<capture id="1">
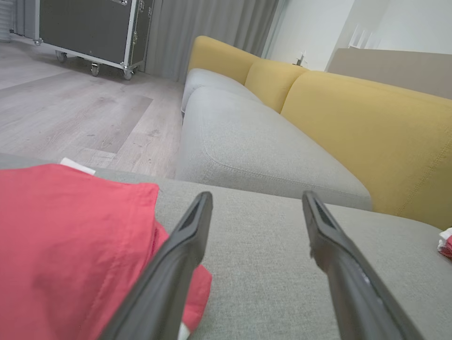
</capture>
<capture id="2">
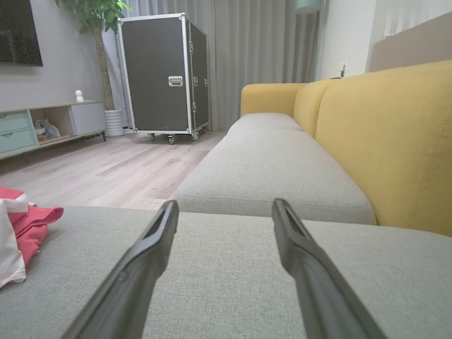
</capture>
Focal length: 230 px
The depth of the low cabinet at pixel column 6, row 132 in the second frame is 176.5 centimetres.
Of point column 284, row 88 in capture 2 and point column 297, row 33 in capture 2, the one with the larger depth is point column 297, row 33 in capture 2.
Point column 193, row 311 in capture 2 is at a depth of 23.2 centimetres.
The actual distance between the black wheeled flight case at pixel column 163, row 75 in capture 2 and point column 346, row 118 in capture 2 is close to 208.1 centimetres.
